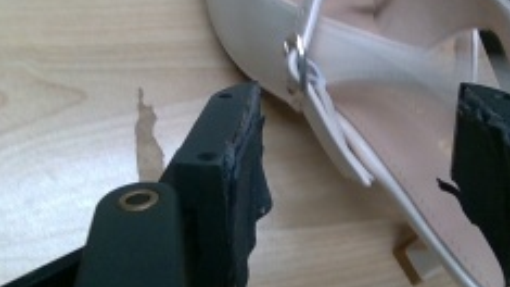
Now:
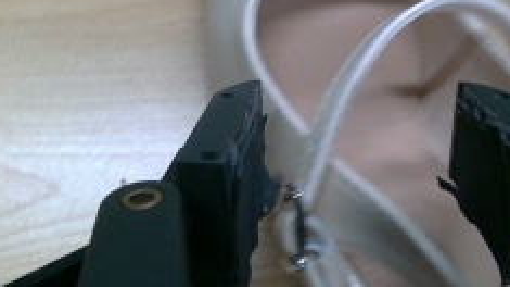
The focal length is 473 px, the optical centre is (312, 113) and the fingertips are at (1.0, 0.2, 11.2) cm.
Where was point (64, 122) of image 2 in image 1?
[87, 45]
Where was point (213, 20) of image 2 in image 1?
out of view
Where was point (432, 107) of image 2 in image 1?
[385, 20]
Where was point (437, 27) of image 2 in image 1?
out of view
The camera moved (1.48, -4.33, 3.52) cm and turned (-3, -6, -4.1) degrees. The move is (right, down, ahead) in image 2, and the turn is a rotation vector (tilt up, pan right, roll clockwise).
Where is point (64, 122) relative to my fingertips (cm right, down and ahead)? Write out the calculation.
In image 1: (87, 45)
Lens distortion: small
Corrected for the turn = (87, 45) rotated by (3, 6, 4.1) degrees = (149, 9)
Parallax in y = 9 - 122 = -113 px
Pixels from centre = 9 - 113 = -104 px
Depth = (focal length * move down - pixels from centre * move ahead) / parallax = (473 * (-4.33) - (-104) * 3.52) / (-113) = (-2048.09 - (-366.08)) / (-113) = -1682.01 / (-113) = 14.9 cm
Right of the camera = (x - centre x) * depth / focal length = (64 - 312) * 14.9 / 473 = -7.8 cm
Down from the camera = (y - centre y) * depth / focal length = (122 - 113) * 14.9 / 473 = 0.3 cm
Offset = (right, down, depth) - fingertips = (-7.8, 0.3, 14.9) - (1.0, 0.2, 11.2) = (-8.8, 0.1, 3.7) cm
Between the fingers? no
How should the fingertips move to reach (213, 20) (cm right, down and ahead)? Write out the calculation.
In image 1: out of view, so can't triangulate
Depth ~ 15.4 cm
Right of the camera = (x - centre x) * depth / focal length = (213 - 312) * 15.4 / 473 = -3.2 cm
Down from the camera = (y - centre y) * depth / focal length = (20 - 113) * 15.4 / 473 = -3.0 cm
Offset = (right, down, depth) - fingertips = (-3.2, -3.0, 15.4) - (1.0, 0.2, 11.2) = (-4.2, -3.2, 4.2) cm
Between the fingers? no
